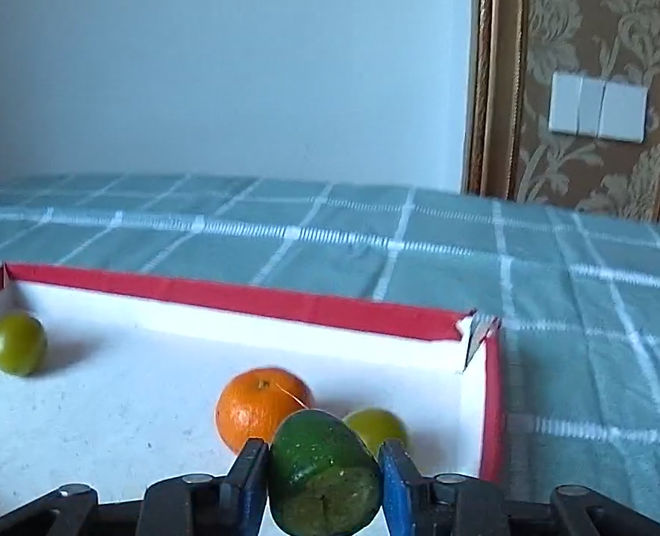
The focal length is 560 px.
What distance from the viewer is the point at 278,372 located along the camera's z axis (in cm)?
23.1

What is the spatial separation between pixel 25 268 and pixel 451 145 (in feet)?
2.145

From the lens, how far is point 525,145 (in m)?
0.777

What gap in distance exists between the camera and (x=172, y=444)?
0.236 m

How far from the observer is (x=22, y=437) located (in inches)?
9.03

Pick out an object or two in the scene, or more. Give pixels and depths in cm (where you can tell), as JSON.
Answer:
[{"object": "red tray", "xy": [210, 294], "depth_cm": 31.1}, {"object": "green fruit", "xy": [379, 428]}]

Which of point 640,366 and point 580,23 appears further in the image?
point 580,23

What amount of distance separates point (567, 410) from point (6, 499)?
27.1 cm

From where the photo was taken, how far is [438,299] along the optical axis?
0.374 metres

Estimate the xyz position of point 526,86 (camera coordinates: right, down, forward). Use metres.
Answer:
(0.281, -0.265, 0.743)

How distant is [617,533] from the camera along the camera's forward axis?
2.83 inches

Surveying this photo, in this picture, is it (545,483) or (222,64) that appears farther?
(222,64)

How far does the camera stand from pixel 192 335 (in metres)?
0.313

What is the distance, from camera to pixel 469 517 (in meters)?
0.078

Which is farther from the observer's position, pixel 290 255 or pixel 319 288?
pixel 290 255

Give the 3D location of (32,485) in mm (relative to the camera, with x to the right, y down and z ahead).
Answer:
(-129, 92, 204)

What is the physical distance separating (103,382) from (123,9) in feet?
2.269

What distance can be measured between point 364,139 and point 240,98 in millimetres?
199
